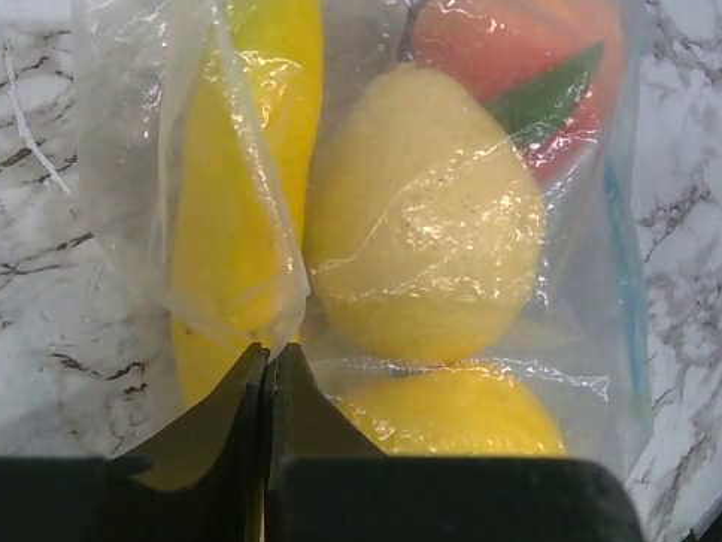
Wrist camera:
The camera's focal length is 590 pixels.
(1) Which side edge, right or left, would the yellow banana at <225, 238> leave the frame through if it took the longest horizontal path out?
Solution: right
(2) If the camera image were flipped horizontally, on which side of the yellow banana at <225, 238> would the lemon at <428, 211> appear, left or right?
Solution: left
